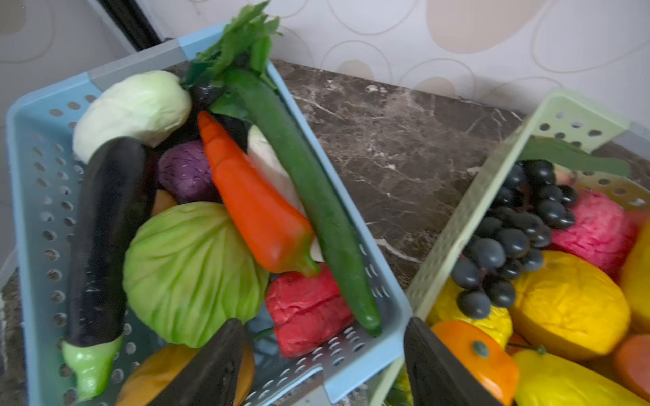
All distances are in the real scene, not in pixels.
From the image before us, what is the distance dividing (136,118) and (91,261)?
0.103m

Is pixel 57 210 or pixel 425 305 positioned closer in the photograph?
pixel 425 305

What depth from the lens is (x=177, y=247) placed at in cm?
13.7

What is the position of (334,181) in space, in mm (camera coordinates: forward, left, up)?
(164, -9, 14)

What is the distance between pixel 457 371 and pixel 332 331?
0.106 meters

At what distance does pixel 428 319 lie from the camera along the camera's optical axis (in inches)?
6.05

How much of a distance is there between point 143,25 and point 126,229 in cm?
33.1

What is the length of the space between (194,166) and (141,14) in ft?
0.928

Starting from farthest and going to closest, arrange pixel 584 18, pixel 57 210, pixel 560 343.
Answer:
pixel 584 18 > pixel 57 210 > pixel 560 343

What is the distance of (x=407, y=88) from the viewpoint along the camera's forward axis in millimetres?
302

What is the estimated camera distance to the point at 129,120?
0.179m

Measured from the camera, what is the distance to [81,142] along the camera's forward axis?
0.194 meters

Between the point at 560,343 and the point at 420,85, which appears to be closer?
the point at 560,343

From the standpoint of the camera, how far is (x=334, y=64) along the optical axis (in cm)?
31.9

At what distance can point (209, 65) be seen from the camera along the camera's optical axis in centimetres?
18.4

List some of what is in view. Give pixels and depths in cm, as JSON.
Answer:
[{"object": "orange carrot", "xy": [253, 204], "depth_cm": 15.3}, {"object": "blue basket", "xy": [366, 355], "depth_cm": 13.0}, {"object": "dark eggplant", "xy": [102, 239], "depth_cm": 14.9}]

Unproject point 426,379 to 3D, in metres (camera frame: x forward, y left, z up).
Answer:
(0.076, -0.035, -0.055)

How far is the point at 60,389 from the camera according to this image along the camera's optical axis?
0.133 metres
